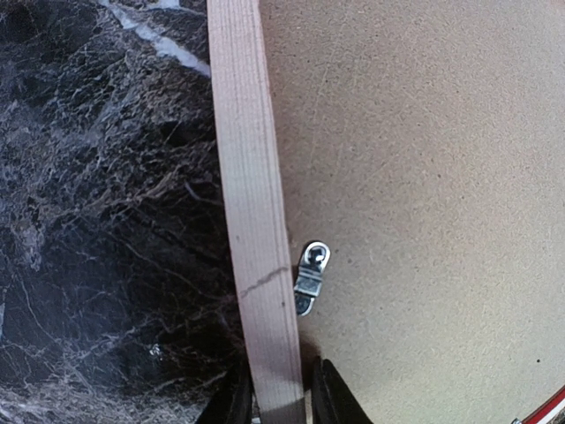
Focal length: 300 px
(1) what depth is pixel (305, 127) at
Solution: 9.4 centimetres.
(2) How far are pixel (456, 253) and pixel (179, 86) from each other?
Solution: 11.8 centimetres.
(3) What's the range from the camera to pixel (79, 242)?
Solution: 8.8 centimetres.
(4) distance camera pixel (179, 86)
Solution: 8.9 centimetres.
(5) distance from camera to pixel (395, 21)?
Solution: 9.3 centimetres.
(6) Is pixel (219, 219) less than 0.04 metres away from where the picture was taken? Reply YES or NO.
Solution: NO.
